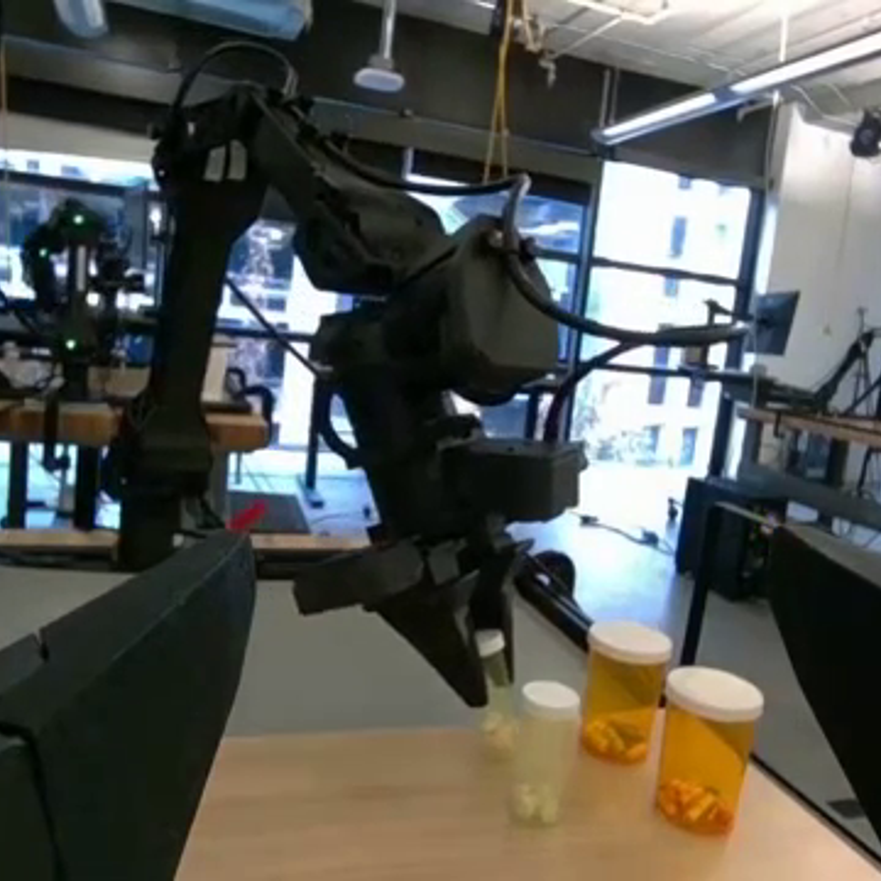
Question: Along the approach direction, how far is the white cap @ (x=718, y=696) past the fingertips, in cm?
Answer: I'd say 22.6 cm.

Question: Tell me the sideways offset of the white cap @ (x=718, y=696) relative to the end effector. I need it in cm.
Answer: Something like 11.8 cm right.

Question: How far forward of the tool tip is the yellow medicine bottle @ (x=632, y=647), along the tool axis, in cm?
Answer: About 27.0 cm.

Question: how much do i slide the jaws over and up or down so they're lined up on the yellow medicine bottle @ (x=632, y=647)
I need it in cm.
Answer: Adjust 8.4 cm right and 20.2 cm down.

Question: How much should the hand move up or down, in its own frame, to line up with the white cap @ (x=718, y=696), in cm?
Answer: The white cap @ (x=718, y=696) is 20.0 cm down.

